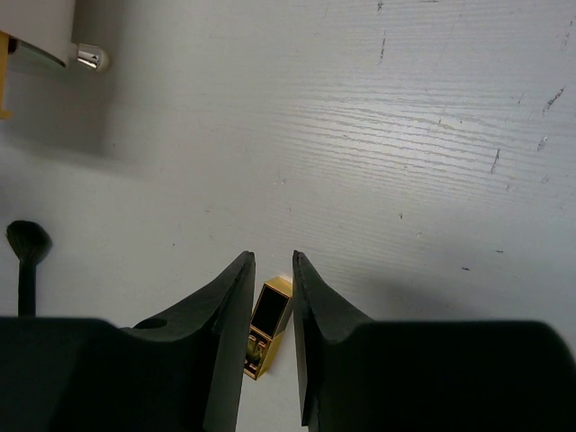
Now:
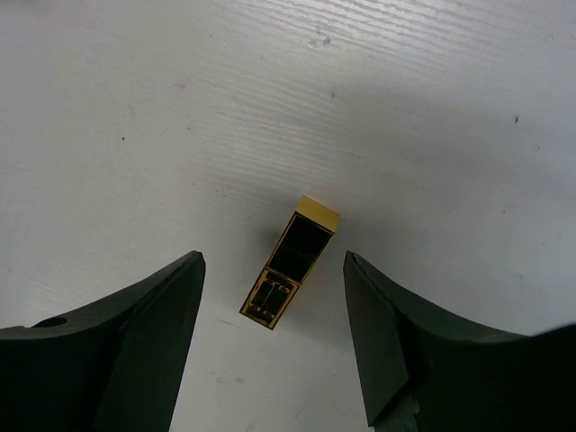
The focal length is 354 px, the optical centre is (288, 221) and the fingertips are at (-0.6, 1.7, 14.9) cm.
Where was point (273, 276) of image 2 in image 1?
[254, 332]
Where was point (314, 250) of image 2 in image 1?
[279, 311]
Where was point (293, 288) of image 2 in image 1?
[267, 342]
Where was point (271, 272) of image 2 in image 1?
[253, 329]
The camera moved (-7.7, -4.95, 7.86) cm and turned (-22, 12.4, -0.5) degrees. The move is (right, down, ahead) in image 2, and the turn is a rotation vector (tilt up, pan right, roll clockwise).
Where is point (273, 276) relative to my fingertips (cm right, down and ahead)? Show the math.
In image 1: (254, 332)
Lens distortion: small
With the camera's turn undone = (254, 332) rotated by (22, -12.4, 0.5) degrees = (176, 193)
Disparity in x = 176 − 273 = -97 px
Pixels from centre = 176 − 288 = -112 px
Depth = (focal length × move right − pixels from centre × move ahead) ÷ disparity = (354 × (-7.7) − (-112) × 7.86) ÷ (-97) = (-2725.8 − (-880.32)) ÷ (-97) = -1845.48 ÷ (-97) = 19.0 cm
Right of the camera = (x − centre x) × depth ÷ focal length = (273 − 288) × 19.0 ÷ 354 = -0.8 cm
Down from the camera = (y − centre y) × depth ÷ focal length = (276 − 221) × 19.0 ÷ 354 = 3.0 cm
From the fingertips = (right, down, depth) − fingertips = (-0.8, 3.0, 19.0) − (-0.6, 1.7, 14.9) = (-0.2, 1.3, 4.1) cm
Would the fingertips close on that exact spot? no
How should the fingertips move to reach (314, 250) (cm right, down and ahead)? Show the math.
In image 1: (279, 311)
Lens distortion: small
With the camera's turn undone = (279, 311) rotated by (22, -12.4, 0.5) degrees = (201, 173)
Disparity in x = 201 − 314 = -113 px
Pixels from centre = 201 − 288 = -87 px
Depth = (focal length × move right − pixels from centre × move ahead) ÷ disparity = (354 × (-7.7) − (-87) × 7.86) ÷ (-113) = (-2725.8 − (-683.82)) ÷ (-113) = -2041.98 ÷ (-113) = 18.1 cm
Right of the camera = (x − centre x) × depth ÷ focal length = (314 − 288) × 18.1 ÷ 354 = 1.3 cm
Down from the camera = (y − centre y) × depth ÷ focal length = (250 − 221) × 18.1 ÷ 354 = 1.5 cm
From the fingertips = (right, down, depth) − fingertips = (1.3, 1.5, 18.1) − (-0.6, 1.7, 14.9) = (1.9, -0.2, 3.2) cm
Would the fingertips close on that exact spot? no
